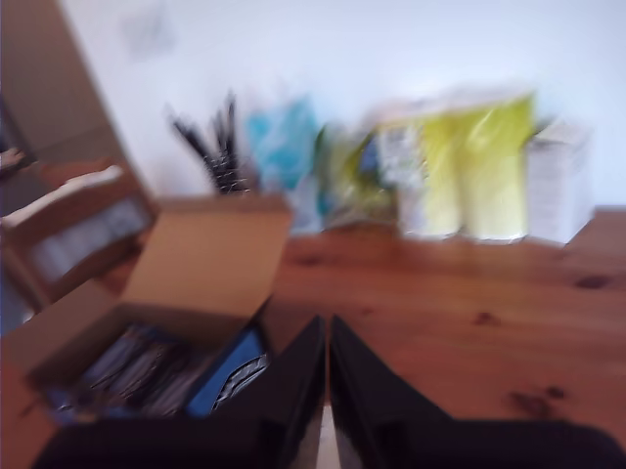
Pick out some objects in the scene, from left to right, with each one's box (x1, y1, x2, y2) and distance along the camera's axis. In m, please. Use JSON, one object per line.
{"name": "wooden chair", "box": [0, 171, 156, 312], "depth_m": 0.832}
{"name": "open cardboard box", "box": [2, 196, 291, 468], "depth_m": 0.554}
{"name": "light blue bag", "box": [246, 98, 323, 234], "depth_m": 0.792}
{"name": "green plastic bag", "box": [316, 126, 397, 228], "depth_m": 0.813}
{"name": "yellow bag", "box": [377, 102, 462, 238], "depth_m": 0.651}
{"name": "yellow bag", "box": [450, 91, 533, 240], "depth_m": 0.608}
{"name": "white carton", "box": [526, 122, 594, 244], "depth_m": 0.606}

